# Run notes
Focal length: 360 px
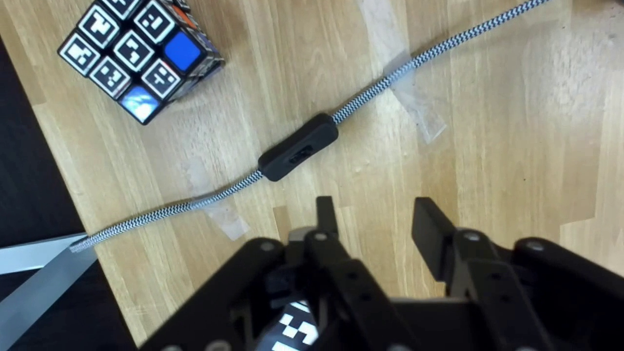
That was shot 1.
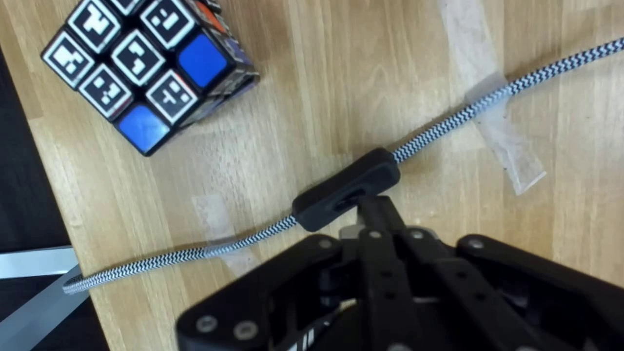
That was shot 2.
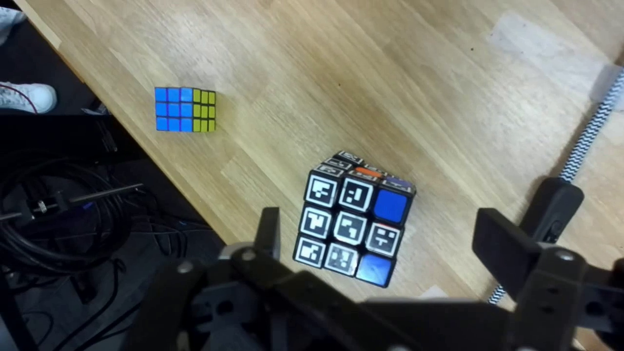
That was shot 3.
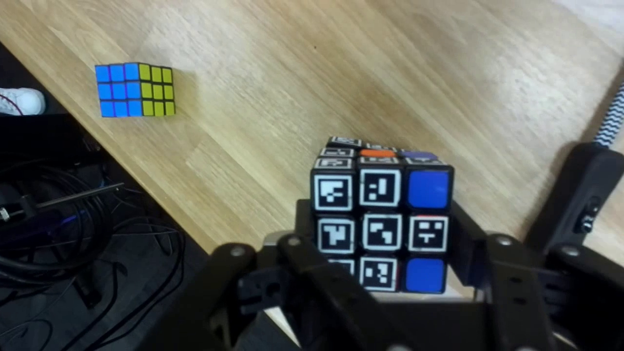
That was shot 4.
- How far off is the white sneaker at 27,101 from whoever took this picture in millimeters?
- 1001 millimetres
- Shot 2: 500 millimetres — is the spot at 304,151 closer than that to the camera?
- yes
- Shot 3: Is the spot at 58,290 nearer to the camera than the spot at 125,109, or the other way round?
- the spot at 125,109
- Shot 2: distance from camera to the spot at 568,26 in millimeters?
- 165 millimetres
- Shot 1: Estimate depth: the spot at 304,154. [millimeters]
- 238 millimetres
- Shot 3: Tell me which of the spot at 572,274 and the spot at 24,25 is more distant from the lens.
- the spot at 24,25
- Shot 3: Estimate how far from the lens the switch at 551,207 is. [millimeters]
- 195 millimetres
